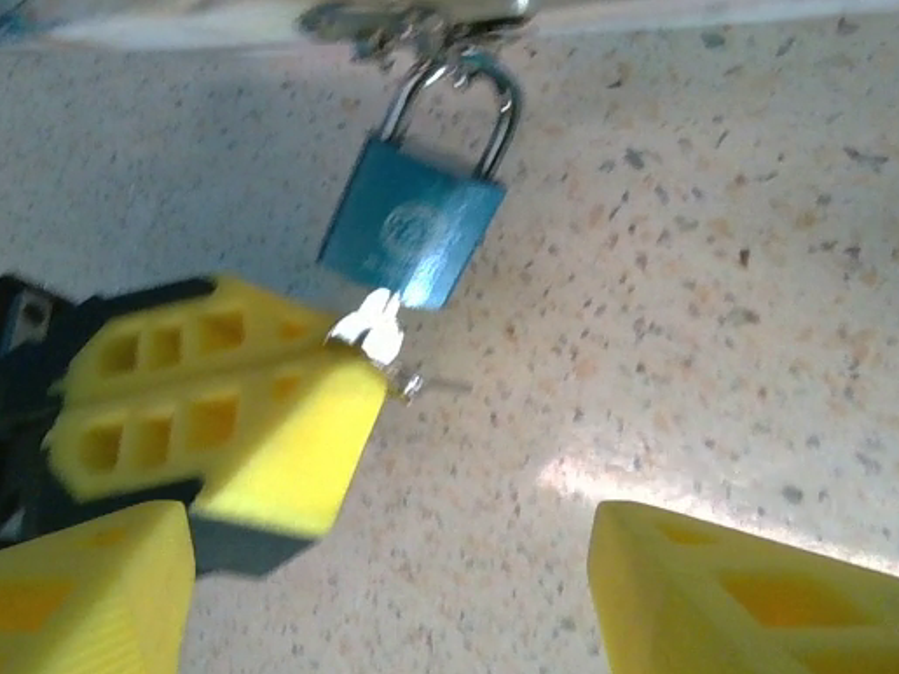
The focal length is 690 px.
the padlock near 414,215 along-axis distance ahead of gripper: 2.8 centimeters
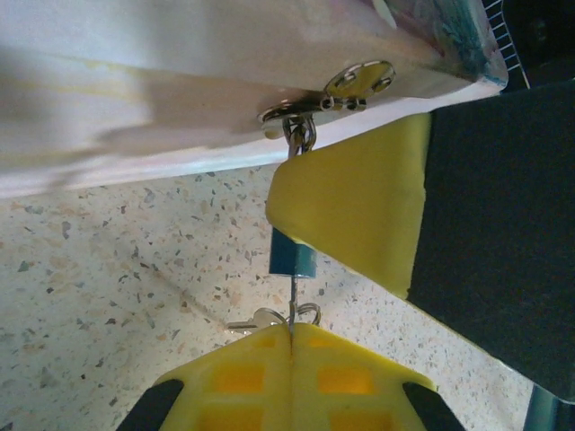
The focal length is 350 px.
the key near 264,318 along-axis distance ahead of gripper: 3.6 centimeters
